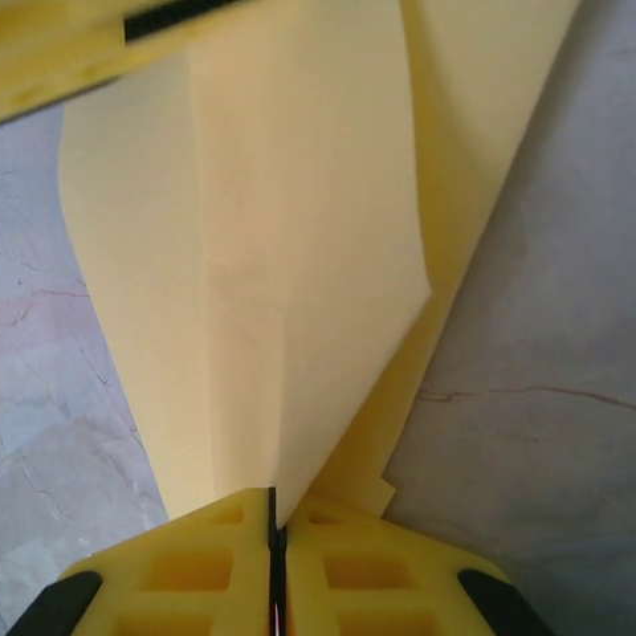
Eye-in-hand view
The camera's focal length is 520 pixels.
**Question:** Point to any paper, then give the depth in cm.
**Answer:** (x=290, y=239), 7 cm

